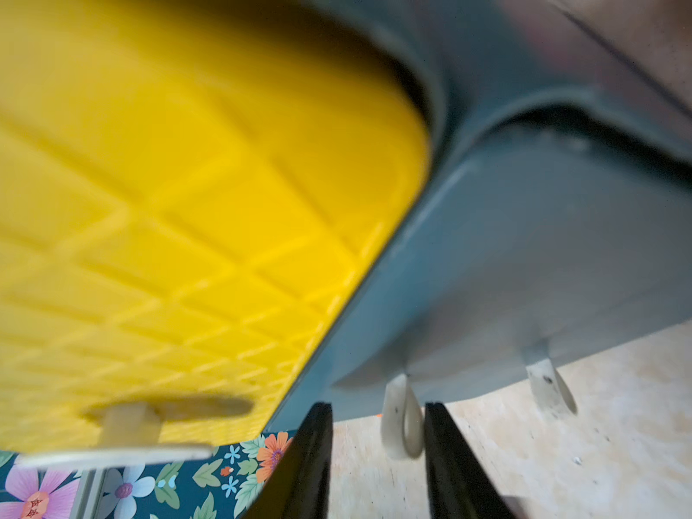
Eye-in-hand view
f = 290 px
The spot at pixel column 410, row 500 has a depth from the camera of 28 cm.
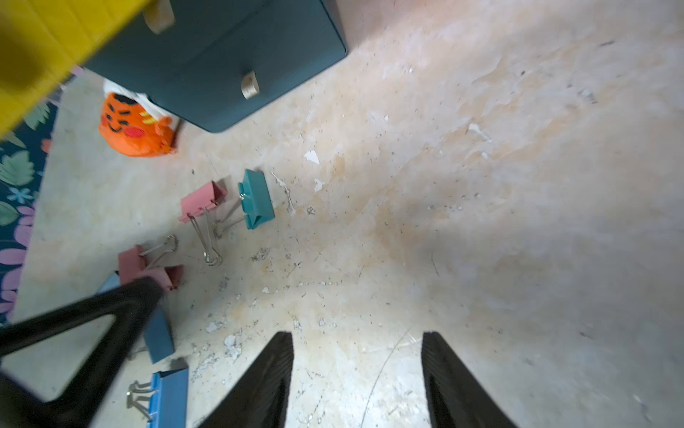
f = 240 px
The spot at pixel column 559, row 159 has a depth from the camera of 15 cm.
